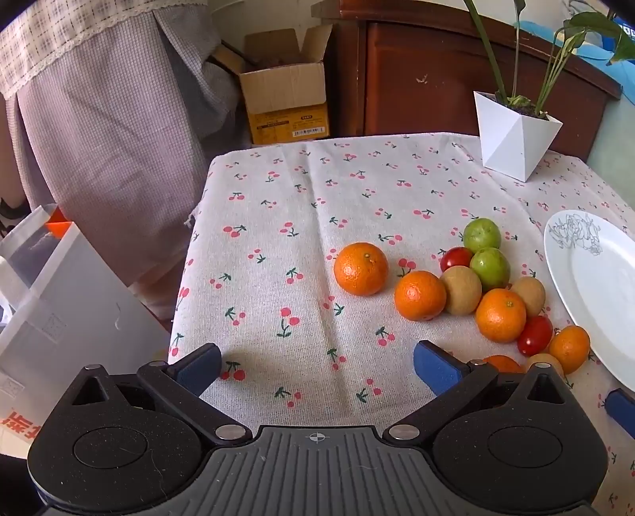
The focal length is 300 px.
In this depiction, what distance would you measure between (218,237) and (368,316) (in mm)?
126

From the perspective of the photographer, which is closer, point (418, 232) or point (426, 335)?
point (426, 335)

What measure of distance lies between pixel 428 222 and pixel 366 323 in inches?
4.37

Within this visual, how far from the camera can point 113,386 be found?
7.0 centimetres

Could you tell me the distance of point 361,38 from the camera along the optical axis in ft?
0.794

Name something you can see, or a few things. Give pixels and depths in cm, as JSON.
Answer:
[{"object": "cherry-print tablecloth", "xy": [298, 238], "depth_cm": 21.2}, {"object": "cardboard box", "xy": [286, 103], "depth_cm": 39.3}]

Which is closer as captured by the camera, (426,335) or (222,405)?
(222,405)

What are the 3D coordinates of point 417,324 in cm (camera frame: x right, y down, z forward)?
(5.8, 2.9, 16.7)

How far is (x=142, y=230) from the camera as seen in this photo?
39.7 cm

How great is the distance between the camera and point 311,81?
37.4cm

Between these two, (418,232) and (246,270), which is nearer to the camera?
(246,270)

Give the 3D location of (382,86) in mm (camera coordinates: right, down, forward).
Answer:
(72, -213, 283)

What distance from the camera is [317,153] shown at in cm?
30.0

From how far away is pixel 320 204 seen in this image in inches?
9.50

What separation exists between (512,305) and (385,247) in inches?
3.87

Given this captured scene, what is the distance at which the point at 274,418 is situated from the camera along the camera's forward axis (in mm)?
131

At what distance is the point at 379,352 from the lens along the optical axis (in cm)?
15.4

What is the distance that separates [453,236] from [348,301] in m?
0.106
